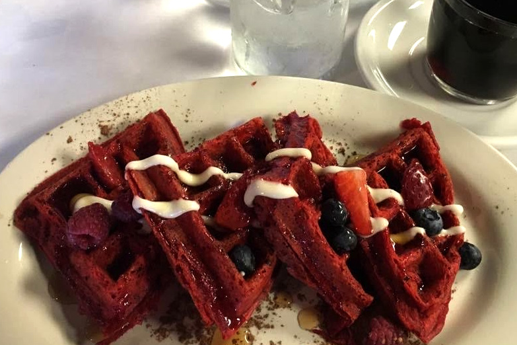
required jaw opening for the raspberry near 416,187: 0.015 metres
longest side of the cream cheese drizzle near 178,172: 0.055 metres
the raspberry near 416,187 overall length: 0.025 metres
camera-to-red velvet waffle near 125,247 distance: 0.418 metres
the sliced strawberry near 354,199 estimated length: 0.032 metres
